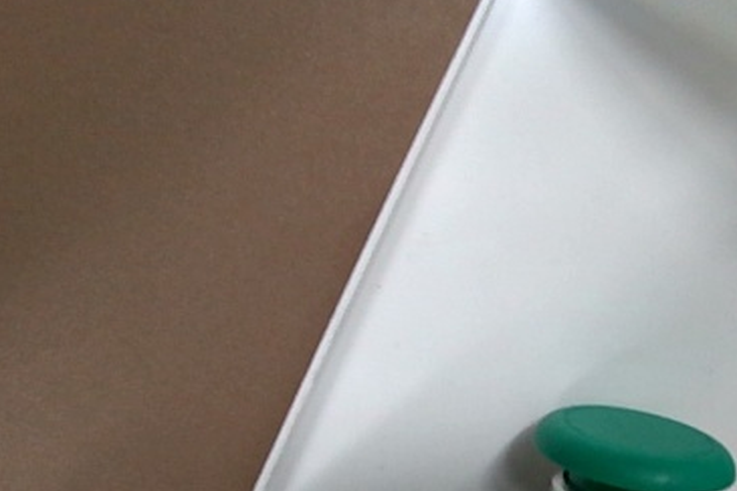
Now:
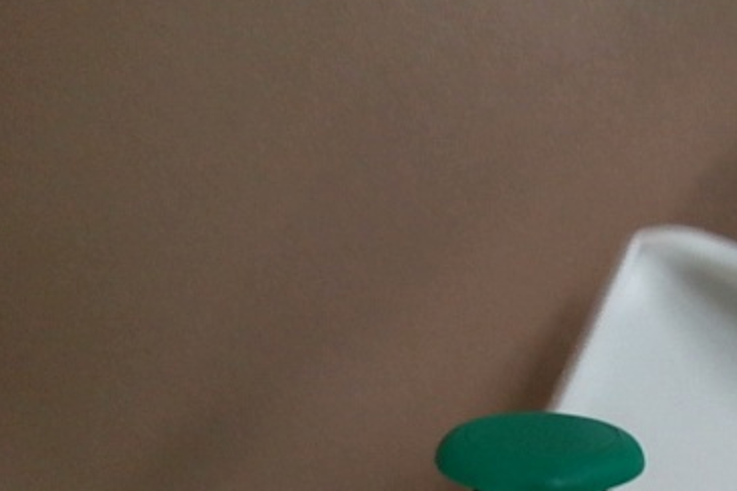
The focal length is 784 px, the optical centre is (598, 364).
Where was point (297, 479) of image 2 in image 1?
[105, 335]
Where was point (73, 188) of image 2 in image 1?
out of view
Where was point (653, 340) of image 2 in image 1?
[545, 72]
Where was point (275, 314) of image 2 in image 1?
[73, 111]
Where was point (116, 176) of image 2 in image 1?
out of view
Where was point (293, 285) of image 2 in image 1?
[98, 75]
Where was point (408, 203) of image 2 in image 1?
out of view
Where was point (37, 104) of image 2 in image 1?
out of view
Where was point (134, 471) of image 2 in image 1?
out of view
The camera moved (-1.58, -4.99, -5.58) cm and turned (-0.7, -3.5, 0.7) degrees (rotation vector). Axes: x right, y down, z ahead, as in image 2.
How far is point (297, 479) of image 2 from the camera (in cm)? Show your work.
Same point in image 1: (105, 335)
Lens distortion: small
With the camera's turn undone = (105, 335) rotated by (0.7, 3.5, -0.7) degrees = (169, 332)
Parallax in y = 332 - 479 = -147 px
Pixels from centre = 332 - 364 = -32 px
Depth = (focal length * move down - pixels from centre * move ahead) / parallax = (784 * (-4.99) - (-32) * (-5.58)) / (-147) = (-3912.16 - 178.56) / (-147) = -4090.72 / (-147) = 27.8 cm
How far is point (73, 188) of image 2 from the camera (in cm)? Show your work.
Same point in image 1: out of view, so can't triangulate
Depth by eye ~ 24.8 cm
